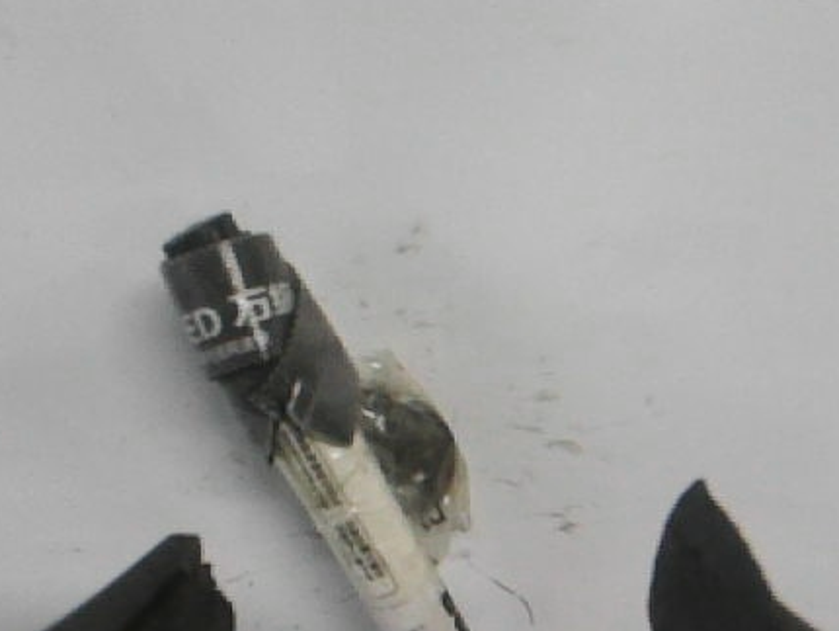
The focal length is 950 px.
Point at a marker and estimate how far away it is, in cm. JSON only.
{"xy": [367, 454], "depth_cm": 17.3}
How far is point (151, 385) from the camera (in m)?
0.191
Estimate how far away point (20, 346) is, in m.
0.189
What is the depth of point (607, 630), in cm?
20.7
